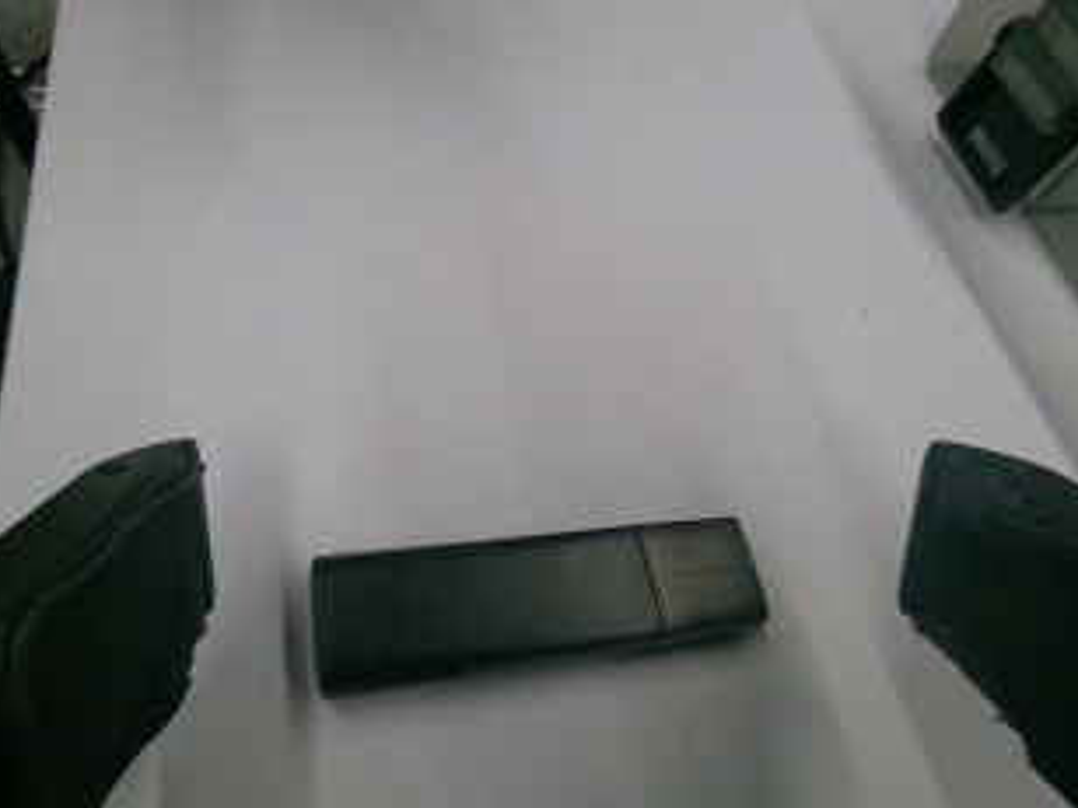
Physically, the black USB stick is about 2.4 in in length.
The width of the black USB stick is 0.6 in.
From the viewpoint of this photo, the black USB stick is 4.0 in away.
